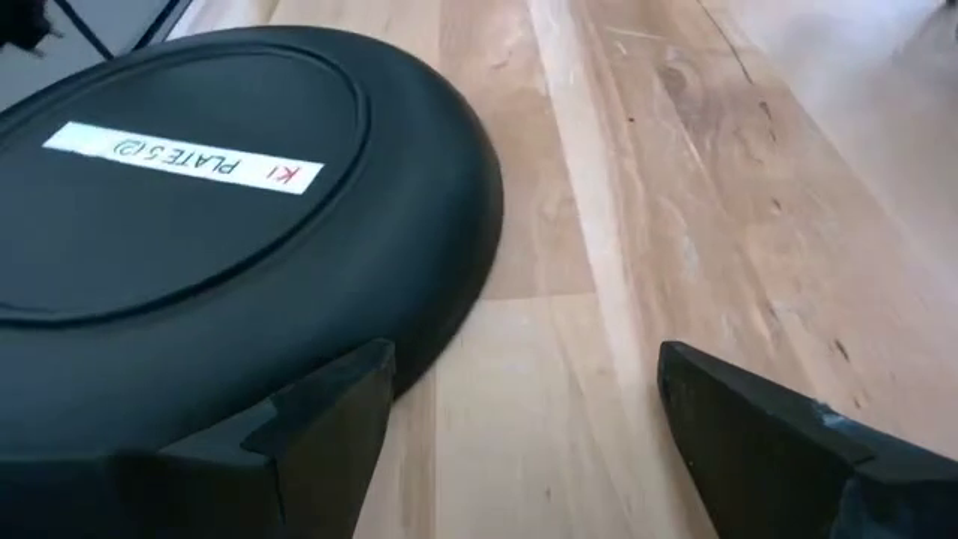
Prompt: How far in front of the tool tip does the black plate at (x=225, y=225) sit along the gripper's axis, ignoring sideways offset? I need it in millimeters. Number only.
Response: 15

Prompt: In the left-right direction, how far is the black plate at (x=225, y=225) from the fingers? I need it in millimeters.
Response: left: 71

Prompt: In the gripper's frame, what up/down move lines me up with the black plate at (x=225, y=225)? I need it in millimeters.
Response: up: 26

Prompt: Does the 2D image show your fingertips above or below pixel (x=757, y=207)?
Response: below

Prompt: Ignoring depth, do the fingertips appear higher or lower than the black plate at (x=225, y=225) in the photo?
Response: lower

